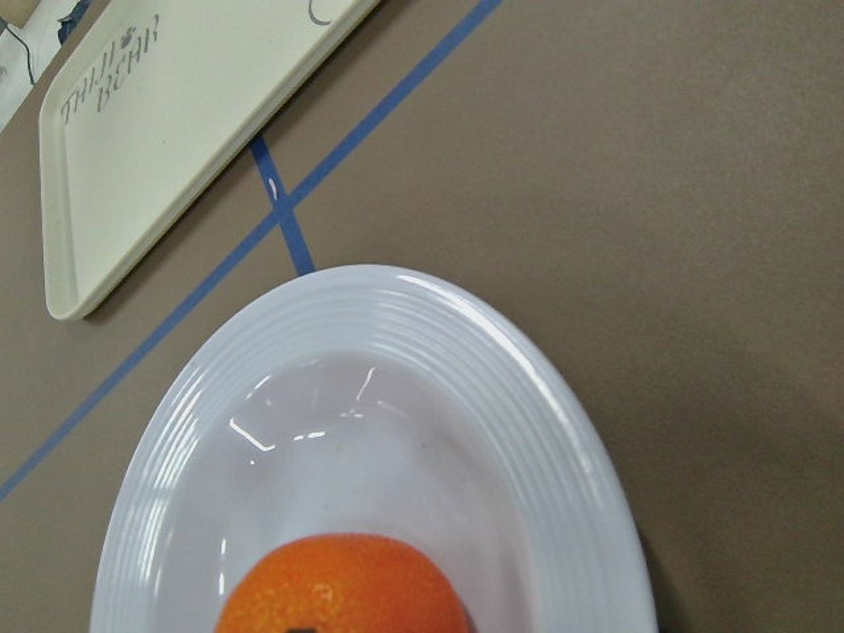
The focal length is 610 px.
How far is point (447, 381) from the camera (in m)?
0.180
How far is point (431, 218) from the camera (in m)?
0.245
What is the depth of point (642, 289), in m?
0.188
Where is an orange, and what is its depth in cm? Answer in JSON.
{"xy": [330, 583], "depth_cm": 15.8}
